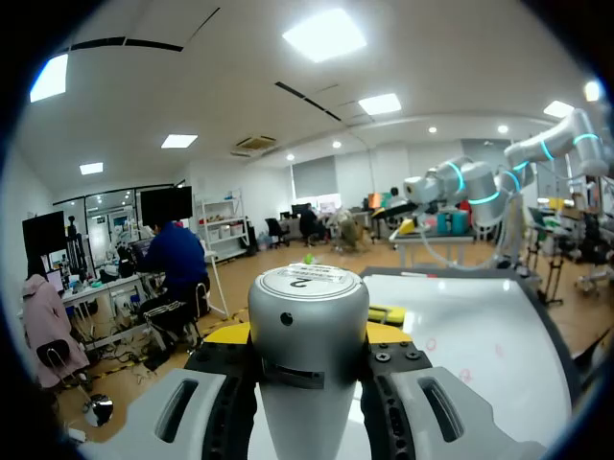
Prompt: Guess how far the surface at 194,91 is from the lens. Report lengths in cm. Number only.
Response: 161.8

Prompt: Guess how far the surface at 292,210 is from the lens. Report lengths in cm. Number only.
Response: 604.9

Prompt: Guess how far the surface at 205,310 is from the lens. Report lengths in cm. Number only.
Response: 135.8

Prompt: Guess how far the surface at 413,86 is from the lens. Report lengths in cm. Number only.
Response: 200.6

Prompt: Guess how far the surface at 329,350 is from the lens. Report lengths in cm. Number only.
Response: 6.4

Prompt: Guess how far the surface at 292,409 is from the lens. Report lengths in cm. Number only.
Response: 6.6

